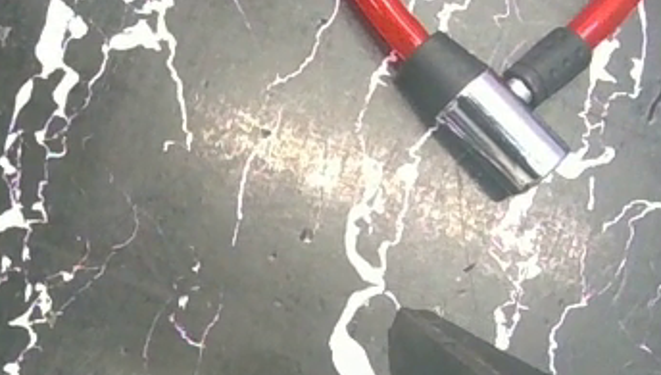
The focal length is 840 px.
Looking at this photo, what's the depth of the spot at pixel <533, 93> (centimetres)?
In this image, the depth of the spot at pixel <533, 93> is roughly 30.2 centimeters.
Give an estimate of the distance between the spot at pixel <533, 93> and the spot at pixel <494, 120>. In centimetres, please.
The estimated distance from the spot at pixel <494, 120> to the spot at pixel <533, 93> is 1.9 centimeters.
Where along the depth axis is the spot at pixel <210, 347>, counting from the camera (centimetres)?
As far as I can tell, the spot at pixel <210, 347> is 29.9 centimeters from the camera.
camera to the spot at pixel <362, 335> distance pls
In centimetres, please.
Seen from the camera, the spot at pixel <362, 335> lies at a depth of 30.3 centimeters.
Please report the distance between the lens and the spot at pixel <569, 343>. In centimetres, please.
Measured from the camera, the spot at pixel <569, 343> is 30.8 centimeters away.
